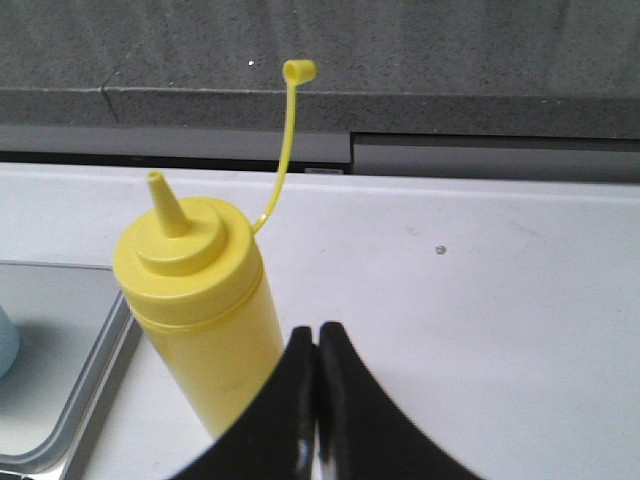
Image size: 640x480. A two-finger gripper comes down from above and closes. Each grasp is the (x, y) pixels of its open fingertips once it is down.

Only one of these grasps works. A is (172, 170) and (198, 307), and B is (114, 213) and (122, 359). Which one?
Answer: A

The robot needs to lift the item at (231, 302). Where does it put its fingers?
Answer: [[105, 262], [253, 221]]

